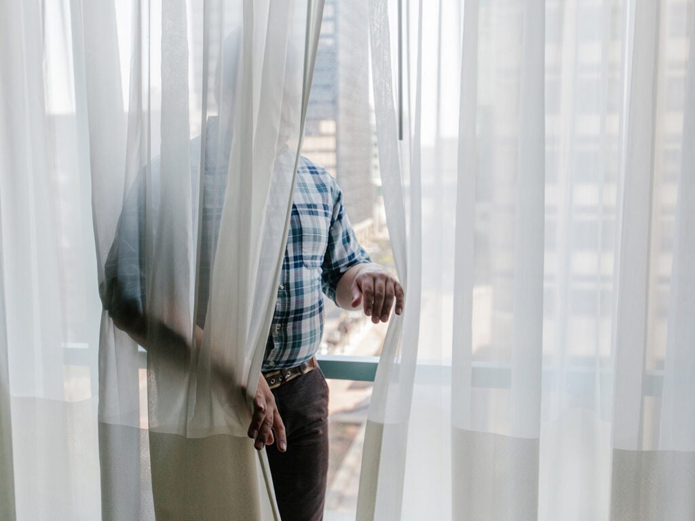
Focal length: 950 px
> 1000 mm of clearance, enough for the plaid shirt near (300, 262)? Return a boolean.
True
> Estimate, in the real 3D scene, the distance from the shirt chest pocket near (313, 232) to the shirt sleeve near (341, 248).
10.4 cm
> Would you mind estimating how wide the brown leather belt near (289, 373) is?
3.0 cm
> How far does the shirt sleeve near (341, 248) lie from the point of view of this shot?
234.3 cm
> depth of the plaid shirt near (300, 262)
225.6 cm
